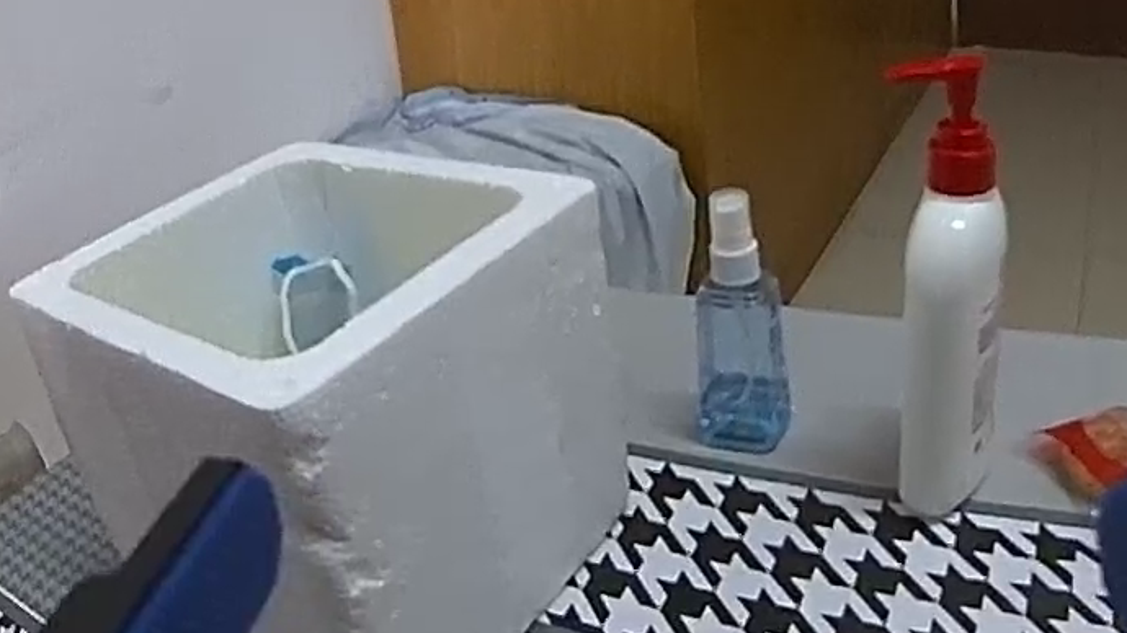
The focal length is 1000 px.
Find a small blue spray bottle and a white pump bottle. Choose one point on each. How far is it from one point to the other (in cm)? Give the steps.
Small blue spray bottle: at (740, 330), depth ≈ 46.1 cm
White pump bottle: at (953, 330), depth ≈ 38.4 cm
Gap in the image plane ≈ 8.1 cm
Depth gap = 46.1 - 38.4 = 7.7 cm
Distance = sqrt(gap in the image plane^2 + depth gap^2) = sqrt(8.1^2 + 7.7^2) = 11.2 cm
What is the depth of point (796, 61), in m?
1.995
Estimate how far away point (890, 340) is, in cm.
56.2
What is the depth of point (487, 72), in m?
1.705
